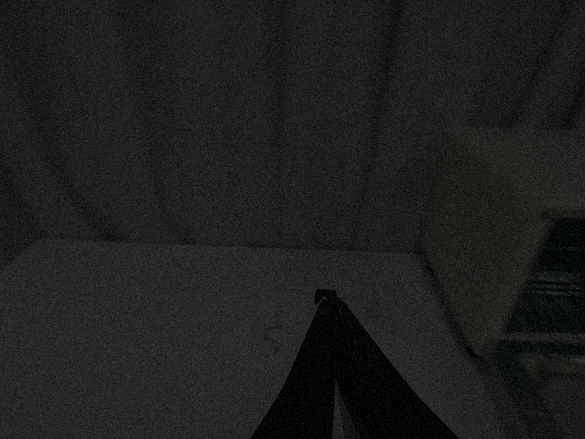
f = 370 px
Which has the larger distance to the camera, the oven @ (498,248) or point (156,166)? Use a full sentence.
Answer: Looking at the oven @ (498,248) and point (156,166), the one further back is point (156,166).
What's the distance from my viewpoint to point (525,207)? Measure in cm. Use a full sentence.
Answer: Point (525,207) sits 29.2 cm from the camera.
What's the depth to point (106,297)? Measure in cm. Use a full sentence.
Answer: Point (106,297) sits 46.5 cm from the camera.
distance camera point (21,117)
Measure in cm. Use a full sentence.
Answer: Looking through the camera, point (21,117) is about 45.1 cm away.
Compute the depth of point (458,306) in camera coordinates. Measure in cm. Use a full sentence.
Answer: The estimated depth of point (458,306) from the camera is 40.5 cm.
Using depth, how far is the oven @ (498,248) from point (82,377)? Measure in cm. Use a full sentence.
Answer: The vector from the oven @ (498,248) to point (82,377) has a length of 42.2 cm.
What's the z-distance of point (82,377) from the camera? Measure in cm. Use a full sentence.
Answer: Measured from the camera, point (82,377) is 36.6 cm away.
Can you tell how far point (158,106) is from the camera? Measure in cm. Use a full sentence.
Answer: Relative to the camera, point (158,106) sits at a depth of 45.1 cm.
